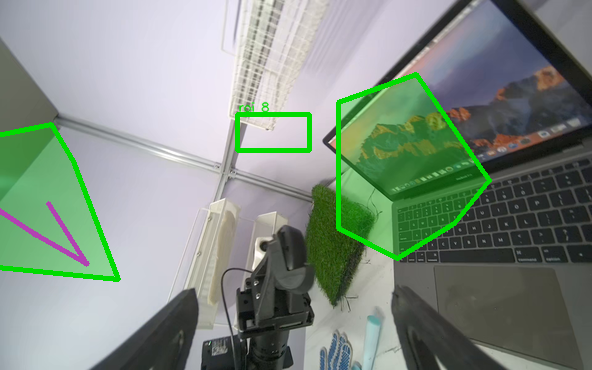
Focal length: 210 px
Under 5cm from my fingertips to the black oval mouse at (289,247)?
no
